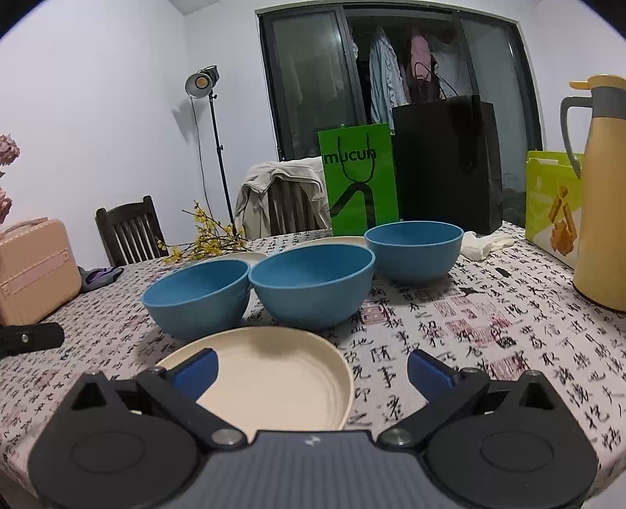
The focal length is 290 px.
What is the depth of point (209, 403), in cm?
24.4
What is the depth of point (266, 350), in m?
0.299
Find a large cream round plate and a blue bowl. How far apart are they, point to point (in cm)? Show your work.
Large cream round plate: pixel (279, 377), depth: about 27.1 cm
Blue bowl: pixel (313, 287), depth: about 27.8 cm
Offset across the image: about 9.3 cm
Depth offset = 27.8 - 27.1 = 0.7 cm
Distance = sqrt(offset across the image^2 + depth offset^2) = sqrt(9.3^2 + 0.7^2) = 9.3 cm
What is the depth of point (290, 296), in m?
0.286
